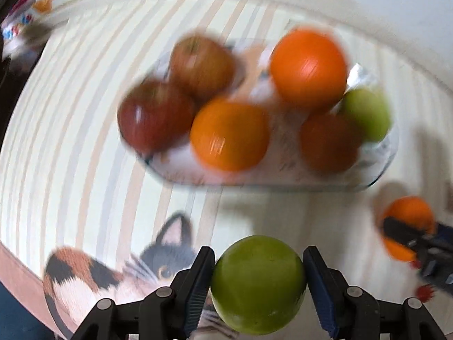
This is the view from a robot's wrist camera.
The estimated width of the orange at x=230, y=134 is 6.1 cm.
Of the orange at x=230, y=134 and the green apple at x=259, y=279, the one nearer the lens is the green apple.
